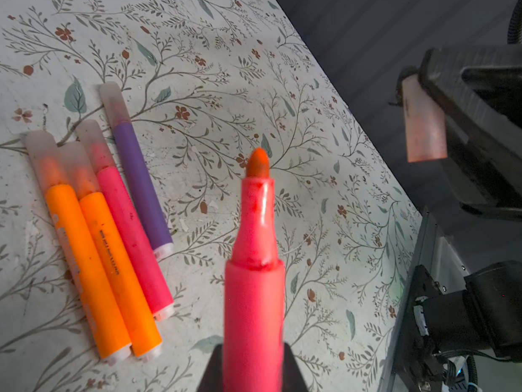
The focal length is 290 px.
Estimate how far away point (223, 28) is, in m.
0.394
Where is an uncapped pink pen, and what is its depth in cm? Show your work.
Pixel: (254, 294)
Opposite edges: (224, 299), (285, 300)
Apparent size = √((285 - 224)² + (300 - 299)²) = 61 px
True size ≈ 1.4 cm
Distance = focal length × true size / apparent size = 290 × 1.4 / 61 = 6.7 cm
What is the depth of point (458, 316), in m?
0.330
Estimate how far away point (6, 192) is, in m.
0.159
